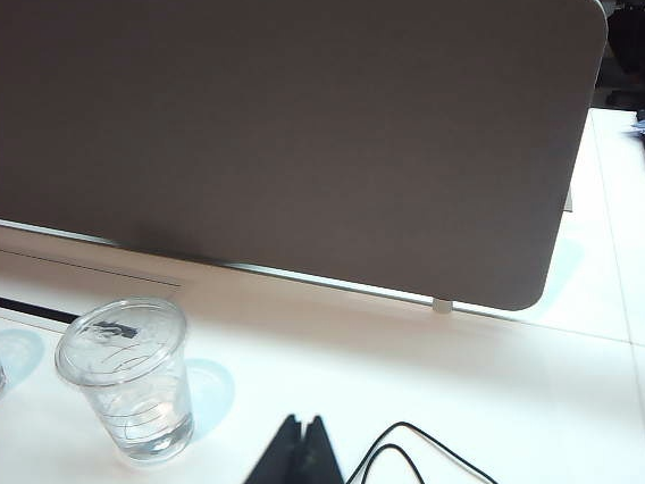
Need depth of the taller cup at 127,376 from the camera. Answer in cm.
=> 37.6
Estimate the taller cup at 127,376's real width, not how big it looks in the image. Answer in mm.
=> 89
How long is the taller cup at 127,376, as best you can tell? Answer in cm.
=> 13.9
